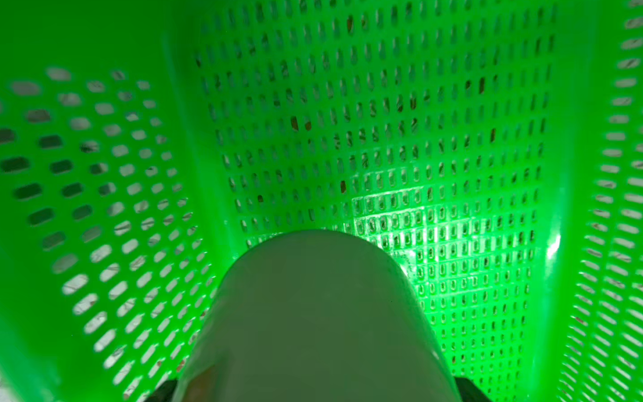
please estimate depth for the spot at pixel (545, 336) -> about 7.8 inches
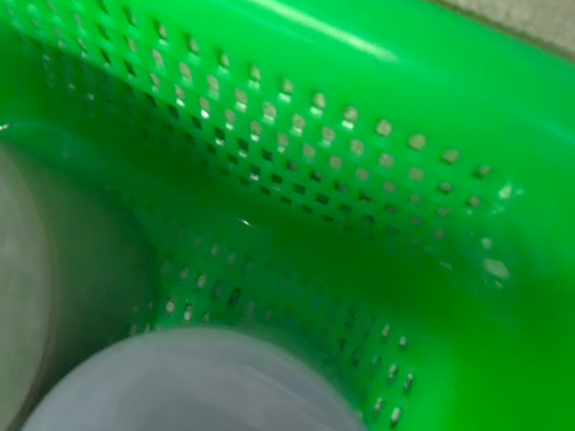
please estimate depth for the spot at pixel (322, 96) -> about 4.6 inches
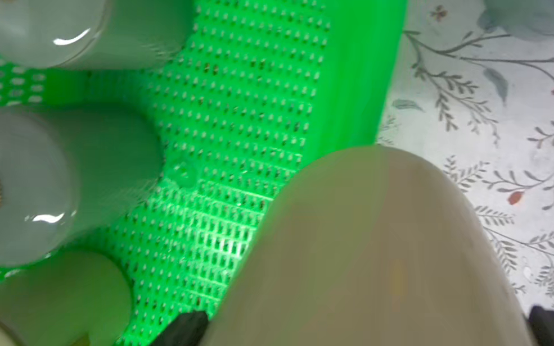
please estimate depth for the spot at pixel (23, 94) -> about 11.8 inches
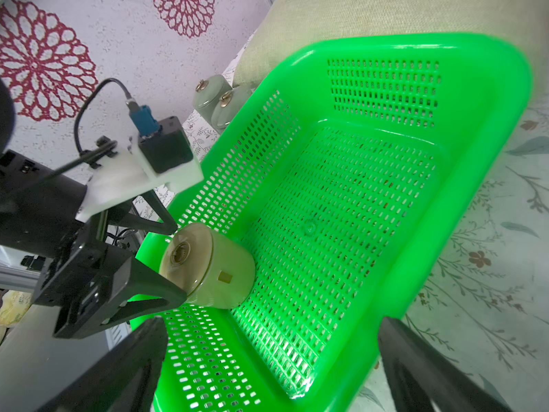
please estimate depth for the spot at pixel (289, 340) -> about 9.9 inches
